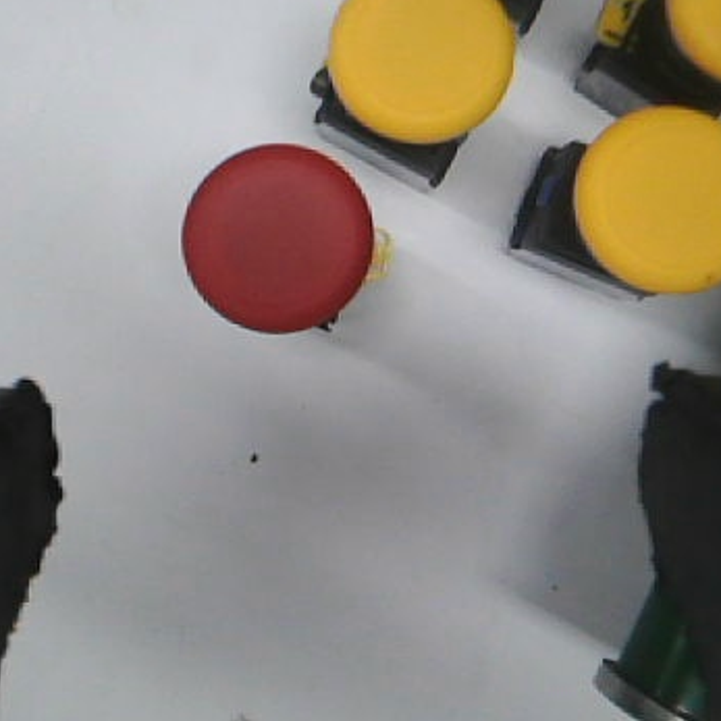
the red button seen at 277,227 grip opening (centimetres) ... 4
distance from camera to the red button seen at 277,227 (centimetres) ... 20
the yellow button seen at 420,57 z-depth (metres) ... 0.21
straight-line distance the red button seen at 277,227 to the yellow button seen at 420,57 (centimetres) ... 5
